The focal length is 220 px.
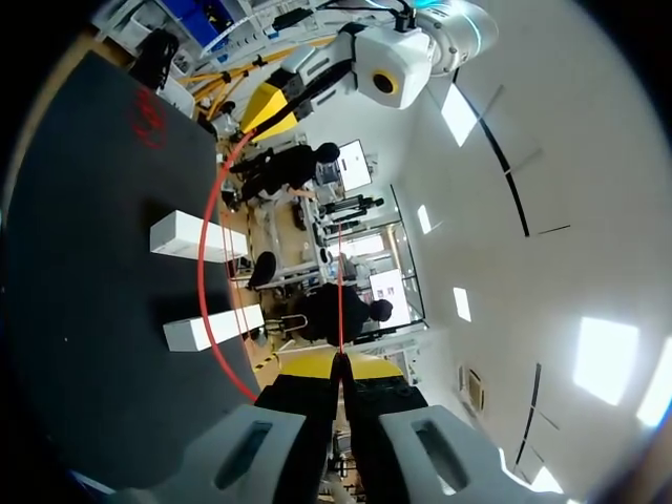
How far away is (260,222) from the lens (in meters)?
2.45

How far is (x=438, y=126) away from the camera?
98.94 inches

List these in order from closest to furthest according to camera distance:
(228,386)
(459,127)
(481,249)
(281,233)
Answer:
(228,386), (459,127), (481,249), (281,233)

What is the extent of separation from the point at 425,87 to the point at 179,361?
11.796ft

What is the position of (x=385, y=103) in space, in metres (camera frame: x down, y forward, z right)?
(-0.154, 0.180, 0.044)

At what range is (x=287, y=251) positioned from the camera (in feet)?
11.28

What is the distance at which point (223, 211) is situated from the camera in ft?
6.23

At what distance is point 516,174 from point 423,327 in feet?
15.35

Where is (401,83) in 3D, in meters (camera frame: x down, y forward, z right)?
(-0.148, 0.141, 0.051)

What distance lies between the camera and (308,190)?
2210mm

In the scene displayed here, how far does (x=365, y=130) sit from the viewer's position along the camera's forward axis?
3333 mm

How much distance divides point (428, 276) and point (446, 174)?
2.87 meters

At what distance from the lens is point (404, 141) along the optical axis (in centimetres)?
386.7

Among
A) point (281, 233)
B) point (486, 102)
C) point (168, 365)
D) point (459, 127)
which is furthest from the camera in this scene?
point (281, 233)

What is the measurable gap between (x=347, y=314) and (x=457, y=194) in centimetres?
231.1

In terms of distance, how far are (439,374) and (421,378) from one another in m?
0.43

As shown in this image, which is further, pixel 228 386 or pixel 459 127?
pixel 459 127

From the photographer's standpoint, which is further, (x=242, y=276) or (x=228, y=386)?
(x=242, y=276)

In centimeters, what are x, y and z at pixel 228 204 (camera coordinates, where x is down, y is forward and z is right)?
(-54.0, 200.7, -115.5)

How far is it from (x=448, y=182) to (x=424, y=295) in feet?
11.35

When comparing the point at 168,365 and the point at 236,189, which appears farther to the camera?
the point at 236,189

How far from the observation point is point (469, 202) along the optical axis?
2436 mm

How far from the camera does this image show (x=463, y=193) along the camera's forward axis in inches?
100.43
